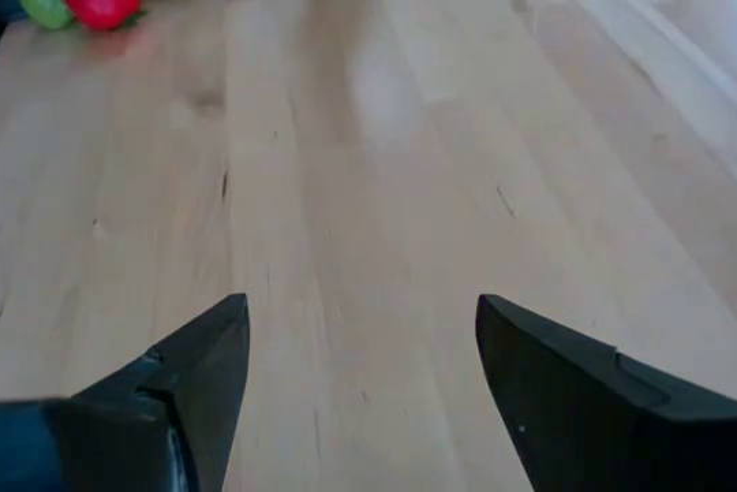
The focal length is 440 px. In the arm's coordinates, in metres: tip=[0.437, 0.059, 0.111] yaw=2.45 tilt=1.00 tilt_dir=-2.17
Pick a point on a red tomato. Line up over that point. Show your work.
Red tomato: at (108, 21)
Spot straight below the gripper: (382, 433)
Offset right in the picture ≈ -0.225 m
Offset up in the picture ≈ 0.366 m
Picture right, in the arm's axes = (cos(yaw), sin(yaw)) = (cos(2.45), sin(2.45)) = (-0.770, 0.638)
Picture up, in the arm's axes = (-sin(yaw), cos(yaw)) = (-0.638, -0.770)
Move = offset right × picture right + offset up × picture up = -0.225 × (-0.770, 0.638) + 0.366 × (-0.638, -0.770) = (-0.060, -0.425) m
Goal = tip + move = (0.437, 0.059) + (-0.060, -0.425) = (0.377, -0.366) m
Distance to move = √((-0.060)² + (-0.425)²) = 0.429 m
Lined up to begin with (within 0.02 m)? 0.429 ≥ 0.02, so no
